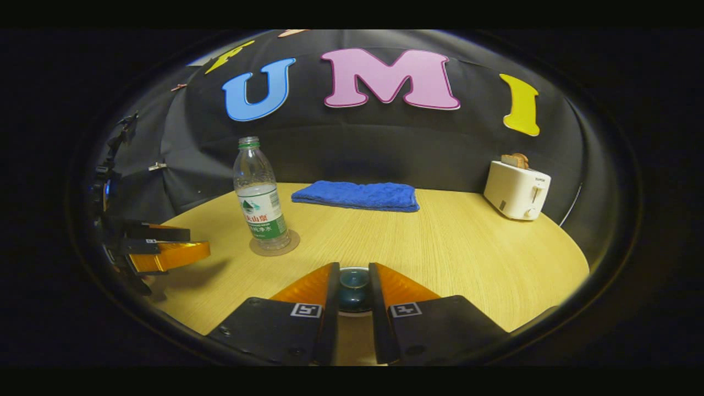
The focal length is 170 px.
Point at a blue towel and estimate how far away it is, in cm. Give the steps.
Position in the image: (382, 196)
Endpoints: (296, 191), (415, 198)
Size in pixels = √((415 − 296)² + (198 − 191)²) = 119 px
Actual size ≈ 35.4 cm
Distance from the camera = focal length × actual size ÷ size in pixels = 170 × 35.4 ÷ 119 = 50.6 cm
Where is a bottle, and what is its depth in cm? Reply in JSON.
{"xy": [255, 180], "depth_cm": 21.6}
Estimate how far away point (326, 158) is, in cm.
57.3
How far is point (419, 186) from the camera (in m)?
0.575
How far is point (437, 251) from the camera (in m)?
0.273
